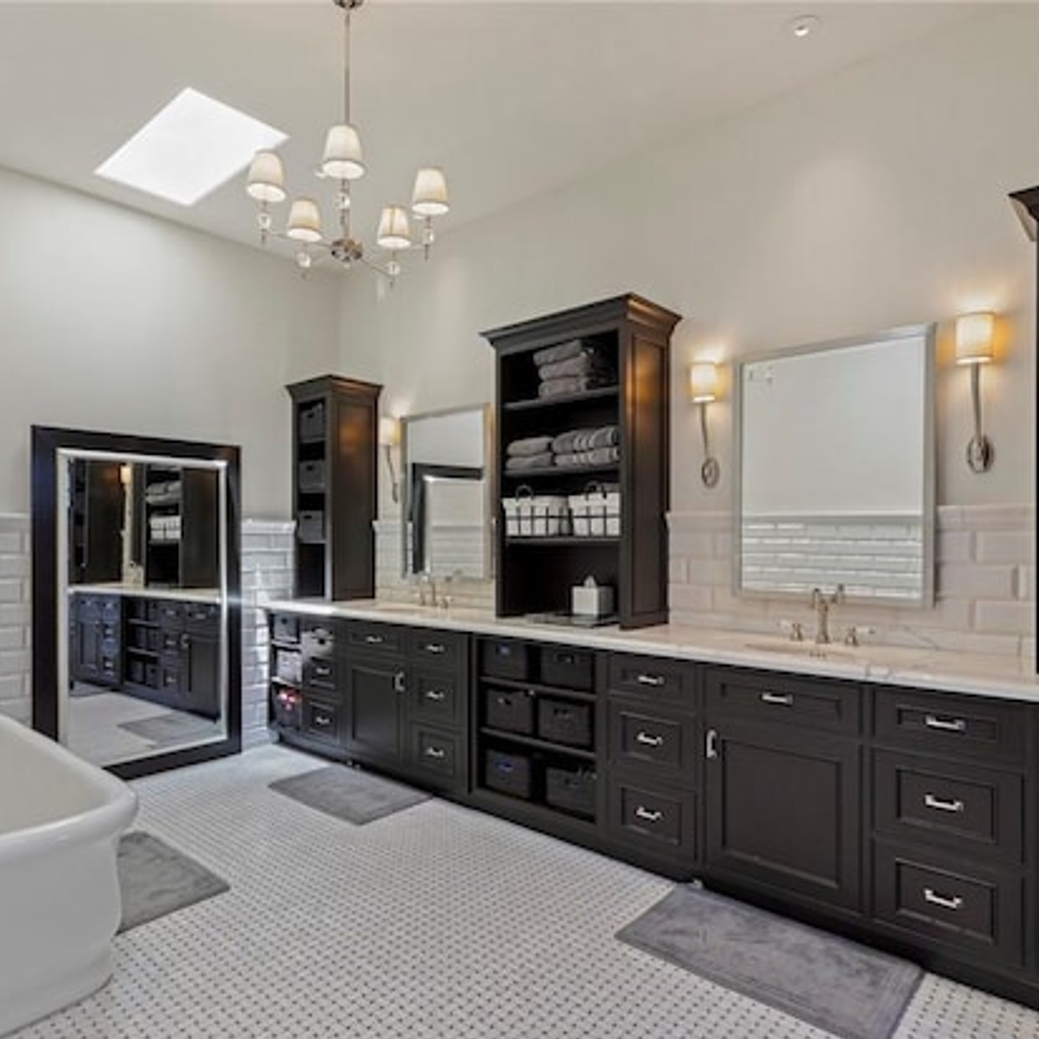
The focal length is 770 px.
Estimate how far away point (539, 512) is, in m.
4.004
